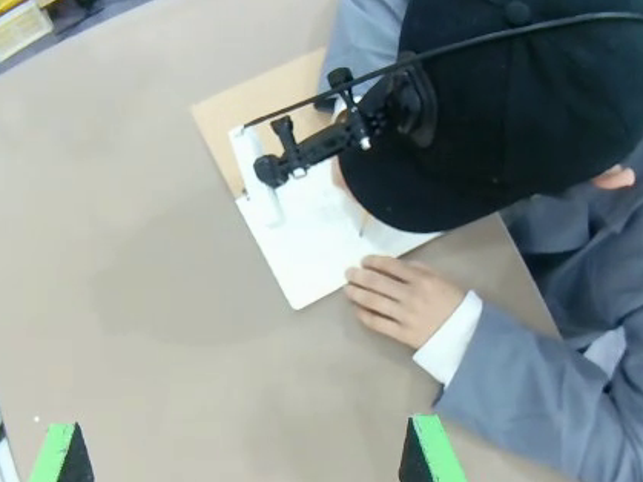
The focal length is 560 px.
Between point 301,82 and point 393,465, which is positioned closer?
point 393,465

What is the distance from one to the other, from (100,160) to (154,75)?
131 millimetres

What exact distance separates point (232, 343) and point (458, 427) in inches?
9.52

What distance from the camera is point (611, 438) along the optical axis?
44.7 cm

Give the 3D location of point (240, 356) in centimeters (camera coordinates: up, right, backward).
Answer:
(-11.6, -8.1, -54.5)

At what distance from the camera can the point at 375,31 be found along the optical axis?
604mm

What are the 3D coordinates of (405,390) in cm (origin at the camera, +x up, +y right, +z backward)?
(-14.6, 8.4, -53.0)

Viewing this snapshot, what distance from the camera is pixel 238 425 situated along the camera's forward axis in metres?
0.521

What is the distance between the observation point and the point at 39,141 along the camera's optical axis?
2.113ft

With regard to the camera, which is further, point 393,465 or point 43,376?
point 43,376

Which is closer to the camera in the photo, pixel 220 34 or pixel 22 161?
pixel 22 161

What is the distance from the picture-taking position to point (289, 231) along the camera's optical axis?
0.588 m

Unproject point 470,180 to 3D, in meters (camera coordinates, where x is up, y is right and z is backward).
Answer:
(0.041, 0.098, -0.360)

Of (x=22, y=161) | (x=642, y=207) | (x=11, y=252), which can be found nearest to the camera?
(x=642, y=207)

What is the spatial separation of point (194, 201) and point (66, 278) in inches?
6.65

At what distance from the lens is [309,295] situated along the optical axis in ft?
1.851

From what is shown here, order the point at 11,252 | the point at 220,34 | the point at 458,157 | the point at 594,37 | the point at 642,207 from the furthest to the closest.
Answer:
the point at 220,34 > the point at 11,252 > the point at 642,207 > the point at 458,157 > the point at 594,37

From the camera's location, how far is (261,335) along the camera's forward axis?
552 mm

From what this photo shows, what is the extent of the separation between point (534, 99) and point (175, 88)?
0.494 m

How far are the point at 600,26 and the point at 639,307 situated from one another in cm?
29.5

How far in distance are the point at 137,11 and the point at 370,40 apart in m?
0.346

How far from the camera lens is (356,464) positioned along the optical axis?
506 mm

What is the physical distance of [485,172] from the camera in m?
0.339
